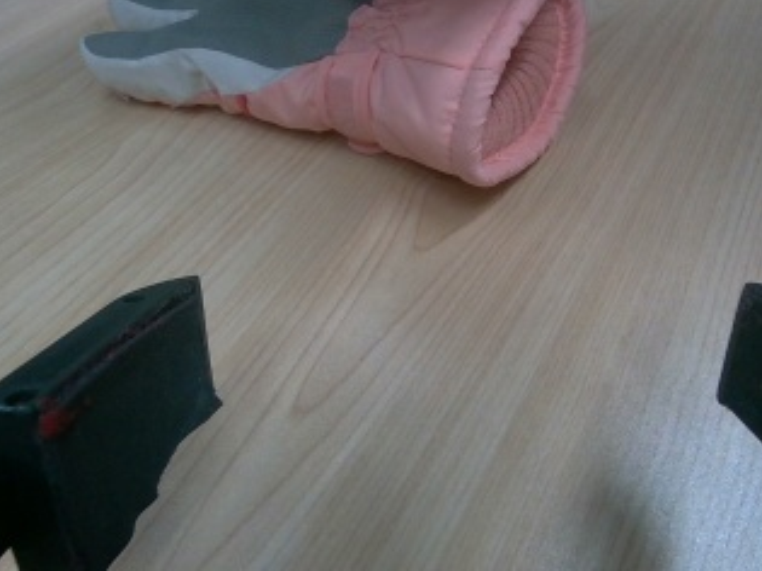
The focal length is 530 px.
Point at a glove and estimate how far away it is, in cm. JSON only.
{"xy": [431, 71], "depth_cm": 14.7}
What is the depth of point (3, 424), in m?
0.054
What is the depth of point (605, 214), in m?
0.163
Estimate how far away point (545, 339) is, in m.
0.139
